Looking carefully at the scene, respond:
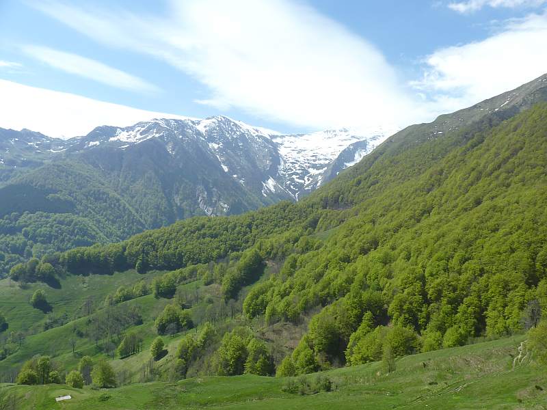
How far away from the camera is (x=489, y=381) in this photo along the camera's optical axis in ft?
159

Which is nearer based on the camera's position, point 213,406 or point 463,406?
point 463,406

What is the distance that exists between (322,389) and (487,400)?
102ft

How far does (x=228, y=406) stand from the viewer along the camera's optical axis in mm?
63188

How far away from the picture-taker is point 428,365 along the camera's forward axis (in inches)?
2515

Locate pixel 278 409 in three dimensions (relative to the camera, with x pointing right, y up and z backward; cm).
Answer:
(81, -3229, -5703)

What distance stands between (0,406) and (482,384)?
89016 millimetres

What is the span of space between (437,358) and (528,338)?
49.6 ft

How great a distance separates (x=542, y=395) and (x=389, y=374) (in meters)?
30.1

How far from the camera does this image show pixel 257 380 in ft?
260

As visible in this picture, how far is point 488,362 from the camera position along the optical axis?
5775cm

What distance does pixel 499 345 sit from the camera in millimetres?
62625

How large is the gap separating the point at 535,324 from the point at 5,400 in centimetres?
11095

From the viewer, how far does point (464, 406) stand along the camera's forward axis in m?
41.6

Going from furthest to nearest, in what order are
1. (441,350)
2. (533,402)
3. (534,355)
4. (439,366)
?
(441,350), (439,366), (534,355), (533,402)

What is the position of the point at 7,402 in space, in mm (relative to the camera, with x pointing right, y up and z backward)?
(-55635, -41458, -75750)

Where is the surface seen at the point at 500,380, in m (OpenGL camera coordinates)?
(29.68, -22.99, -47.22)

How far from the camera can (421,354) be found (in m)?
74.2

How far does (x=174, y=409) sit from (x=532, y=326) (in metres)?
69.4

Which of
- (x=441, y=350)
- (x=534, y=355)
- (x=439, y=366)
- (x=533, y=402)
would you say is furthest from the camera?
(x=441, y=350)

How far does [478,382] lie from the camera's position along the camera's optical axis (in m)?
49.7

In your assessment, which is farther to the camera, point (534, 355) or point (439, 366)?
point (439, 366)

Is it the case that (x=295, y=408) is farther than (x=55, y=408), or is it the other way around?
(x=55, y=408)
